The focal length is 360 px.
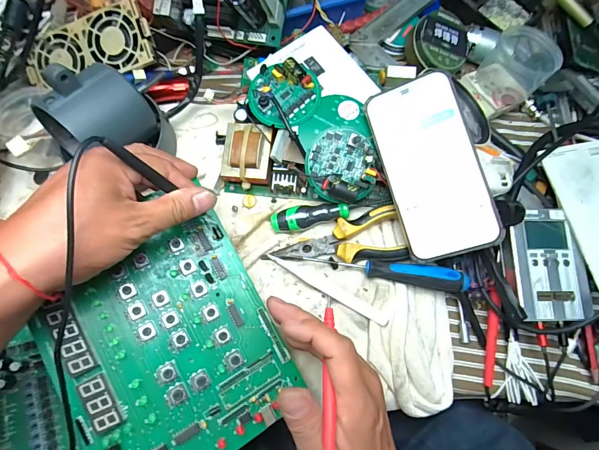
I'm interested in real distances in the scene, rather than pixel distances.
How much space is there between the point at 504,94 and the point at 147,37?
1.251ft

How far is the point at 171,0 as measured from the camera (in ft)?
1.174

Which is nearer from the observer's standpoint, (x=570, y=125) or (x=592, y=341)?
(x=592, y=341)

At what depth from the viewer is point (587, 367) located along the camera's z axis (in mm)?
332

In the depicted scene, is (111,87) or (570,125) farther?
(570,125)

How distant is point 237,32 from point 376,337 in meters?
0.342

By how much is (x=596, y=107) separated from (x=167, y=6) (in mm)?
445

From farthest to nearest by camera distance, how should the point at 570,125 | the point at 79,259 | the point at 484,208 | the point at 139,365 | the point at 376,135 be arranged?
the point at 570,125 → the point at 376,135 → the point at 484,208 → the point at 139,365 → the point at 79,259

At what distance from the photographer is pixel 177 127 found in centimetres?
40.5

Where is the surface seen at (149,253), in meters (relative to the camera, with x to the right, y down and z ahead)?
(-0.125, 0.024, 0.300)

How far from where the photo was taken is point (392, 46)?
0.415 meters

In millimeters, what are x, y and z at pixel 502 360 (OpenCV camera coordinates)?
(191, 128, 338)

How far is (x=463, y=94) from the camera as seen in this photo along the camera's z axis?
389mm

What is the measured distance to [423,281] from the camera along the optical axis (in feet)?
1.076

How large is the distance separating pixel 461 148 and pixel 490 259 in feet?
0.346

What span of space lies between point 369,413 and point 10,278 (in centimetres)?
22.9

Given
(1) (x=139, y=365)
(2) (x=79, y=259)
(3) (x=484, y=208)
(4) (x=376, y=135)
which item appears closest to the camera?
(2) (x=79, y=259)

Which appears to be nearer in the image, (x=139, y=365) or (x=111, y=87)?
(x=139, y=365)

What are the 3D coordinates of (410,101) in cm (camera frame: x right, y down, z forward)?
(10.1, -11.2, 32.5)

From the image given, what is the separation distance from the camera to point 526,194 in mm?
369

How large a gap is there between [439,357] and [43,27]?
521mm

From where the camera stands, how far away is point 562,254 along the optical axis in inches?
12.94

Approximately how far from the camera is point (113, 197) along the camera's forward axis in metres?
0.230
